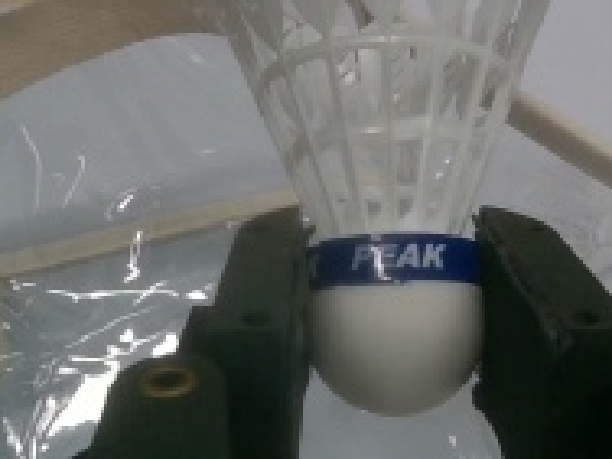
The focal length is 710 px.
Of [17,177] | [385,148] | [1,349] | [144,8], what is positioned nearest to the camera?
[385,148]

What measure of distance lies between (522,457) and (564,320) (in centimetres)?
1.9

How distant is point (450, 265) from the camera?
93 millimetres

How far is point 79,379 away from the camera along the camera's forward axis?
0.994 ft

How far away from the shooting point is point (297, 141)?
0.10m

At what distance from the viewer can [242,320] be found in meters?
0.08

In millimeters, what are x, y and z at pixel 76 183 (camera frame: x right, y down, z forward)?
(-106, -21, 330)

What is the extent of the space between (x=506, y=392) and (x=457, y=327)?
1.0 centimetres

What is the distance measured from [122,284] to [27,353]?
4.8 cm

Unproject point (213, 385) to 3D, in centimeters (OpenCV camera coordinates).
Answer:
(-0.9, 1.5, 7.0)

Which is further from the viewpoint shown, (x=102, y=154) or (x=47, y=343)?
(x=102, y=154)

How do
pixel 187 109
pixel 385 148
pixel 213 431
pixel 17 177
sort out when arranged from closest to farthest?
1. pixel 213 431
2. pixel 385 148
3. pixel 17 177
4. pixel 187 109

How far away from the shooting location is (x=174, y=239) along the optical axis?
12.98 inches

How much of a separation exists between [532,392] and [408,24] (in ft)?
0.15

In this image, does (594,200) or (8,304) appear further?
(594,200)

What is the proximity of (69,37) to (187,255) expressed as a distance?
0.13 metres

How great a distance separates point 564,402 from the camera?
75 mm

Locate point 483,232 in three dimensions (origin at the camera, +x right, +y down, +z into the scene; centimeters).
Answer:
(2.5, 0.0, 9.8)

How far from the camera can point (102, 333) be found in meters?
0.31

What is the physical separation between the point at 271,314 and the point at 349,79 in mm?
32

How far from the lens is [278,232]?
0.328ft

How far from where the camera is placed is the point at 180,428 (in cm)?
6.4
